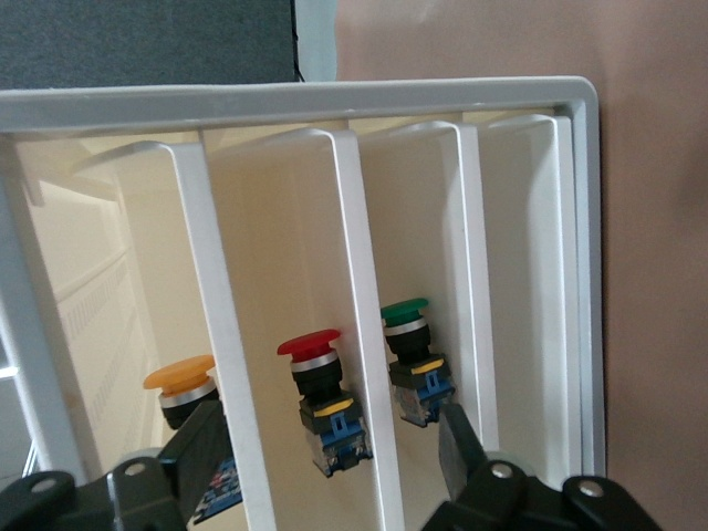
[request] Are my fingertips within 2.6cm of the drawer at 238,364?
[reply] no
